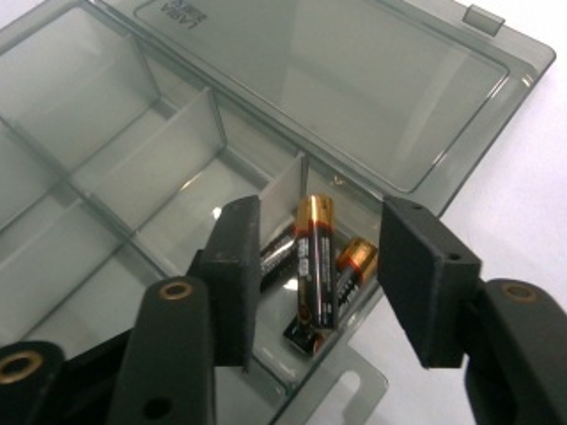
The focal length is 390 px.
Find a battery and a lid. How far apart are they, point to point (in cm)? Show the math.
Battery: at (314, 215), depth ≈ 14.2 cm
Lid: at (396, 80), depth ≈ 20.2 cm
Gap across the image ≈ 8.5 cm
Depth gap = 20.2 - 14.2 = 6.0 cm
Straight-line distance = sqrt(gap across the image^2 + depth gap^2) = sqrt(8.5^2 + 6.0^2) = 10.4 cm
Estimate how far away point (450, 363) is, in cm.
7.8
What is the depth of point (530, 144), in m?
0.19
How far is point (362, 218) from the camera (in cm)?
17.1
